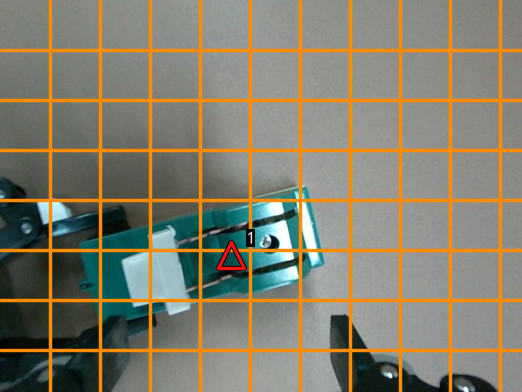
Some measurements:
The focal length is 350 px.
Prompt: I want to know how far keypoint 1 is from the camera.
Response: around 16.4 cm

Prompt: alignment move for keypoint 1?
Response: 0.2 cm to the right, then 3.5 cm up

